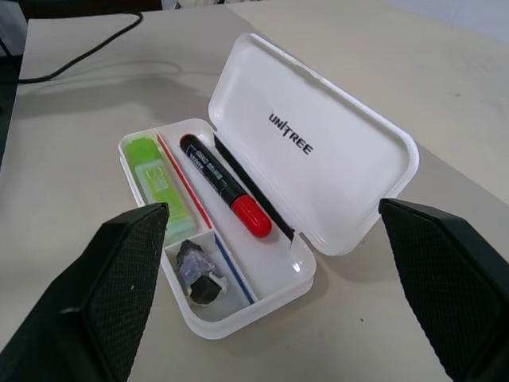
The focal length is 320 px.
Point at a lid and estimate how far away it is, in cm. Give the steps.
Location: (322, 155)
Opposite edges: (264, 193), (338, 88)
Apparent size = sqrt((338 - 264)^2 + (193 - 88)^2) = 128 px
Real size ≈ 8.9 cm
Distance = focal length * real size / apparent size = 320 * 8.9 / 128 = 22.2 cm
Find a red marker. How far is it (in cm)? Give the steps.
Location: (239, 200)
Opposite edges: (217, 192), (233, 179)
Apparent size = sqrt((233 - 217)^2 + (192 - 179)^2) = 21 px
Real size ≈ 1.6 cm
Distance = focal length * real size / apparent size = 320 * 1.6 / 21 = 24.4 cm
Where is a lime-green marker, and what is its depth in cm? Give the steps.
Location: (144, 157)
Opposite edges: (144, 196), (173, 182)
Apparent size = sqrt((173 - 144)^2 + (196 - 182)^2) = 32 px
Real size ≈ 2.4 cm
Distance = focal length * real size / apparent size = 320 * 2.4 / 32 = 24.0 cm
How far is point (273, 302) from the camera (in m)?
0.183
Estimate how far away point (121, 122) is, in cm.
32.9
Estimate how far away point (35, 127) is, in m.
0.318
